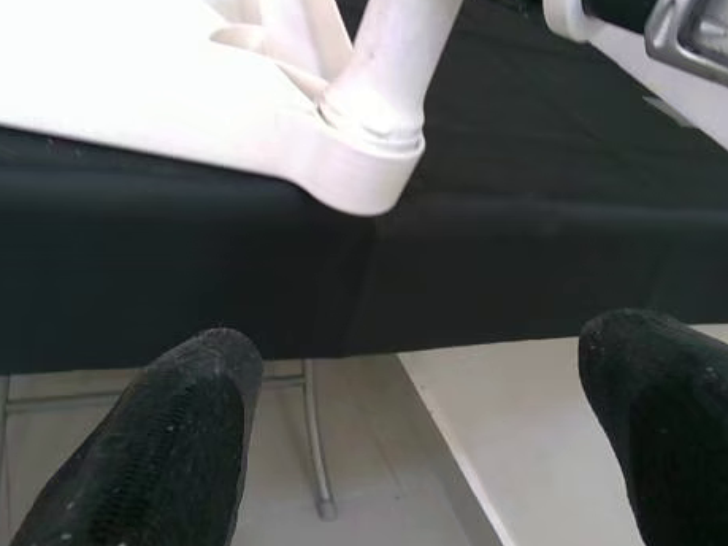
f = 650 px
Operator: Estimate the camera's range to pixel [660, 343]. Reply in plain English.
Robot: Pixel [660, 343] sits about 8.4 centimeters away.
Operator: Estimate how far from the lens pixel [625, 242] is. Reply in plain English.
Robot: It's 43.0 centimeters away.
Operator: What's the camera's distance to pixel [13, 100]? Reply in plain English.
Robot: 25.6 centimeters or so.
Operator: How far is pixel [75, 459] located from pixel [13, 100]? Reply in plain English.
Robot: My estimate is 23.1 centimeters.
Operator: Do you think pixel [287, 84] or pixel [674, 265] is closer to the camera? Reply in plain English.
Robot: Pixel [287, 84] is in front.
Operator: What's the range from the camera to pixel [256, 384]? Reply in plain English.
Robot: It's about 9.9 centimeters away.
